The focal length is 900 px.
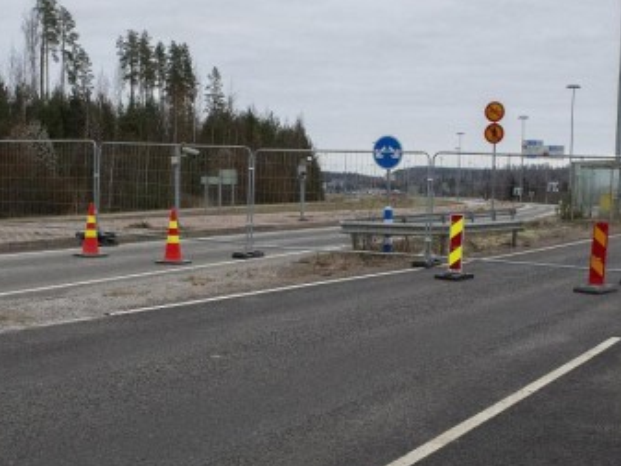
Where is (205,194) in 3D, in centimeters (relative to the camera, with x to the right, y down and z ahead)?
(-320, -117, 2753)

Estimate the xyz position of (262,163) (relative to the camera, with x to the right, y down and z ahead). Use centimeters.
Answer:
(-124, -181, 2353)

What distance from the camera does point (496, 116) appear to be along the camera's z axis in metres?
19.4

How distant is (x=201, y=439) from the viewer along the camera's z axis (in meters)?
5.66

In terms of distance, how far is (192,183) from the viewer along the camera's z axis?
87.0 ft

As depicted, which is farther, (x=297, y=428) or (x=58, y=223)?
(x=58, y=223)

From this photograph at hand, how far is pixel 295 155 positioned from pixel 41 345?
17.0m

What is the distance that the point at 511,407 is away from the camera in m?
6.62

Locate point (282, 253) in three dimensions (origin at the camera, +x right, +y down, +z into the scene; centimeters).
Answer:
(-58, 43, 1903)

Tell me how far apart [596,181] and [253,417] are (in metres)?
23.0

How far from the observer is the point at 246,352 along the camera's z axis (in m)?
8.40

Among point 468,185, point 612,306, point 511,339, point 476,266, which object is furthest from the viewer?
point 468,185

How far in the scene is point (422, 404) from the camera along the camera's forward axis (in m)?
6.66

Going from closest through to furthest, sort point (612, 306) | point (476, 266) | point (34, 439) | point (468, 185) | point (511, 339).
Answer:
point (34, 439) < point (511, 339) < point (612, 306) < point (476, 266) < point (468, 185)

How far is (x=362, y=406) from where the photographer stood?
21.5 ft

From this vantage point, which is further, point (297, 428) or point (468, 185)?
point (468, 185)

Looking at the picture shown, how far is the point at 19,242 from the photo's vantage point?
62.0ft

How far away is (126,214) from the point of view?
25.6 metres

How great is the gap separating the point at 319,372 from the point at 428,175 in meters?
9.95

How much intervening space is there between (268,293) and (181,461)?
290 inches

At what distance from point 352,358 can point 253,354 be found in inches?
36.3

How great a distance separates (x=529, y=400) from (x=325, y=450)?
2096mm

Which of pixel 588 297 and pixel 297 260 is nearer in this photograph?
pixel 588 297
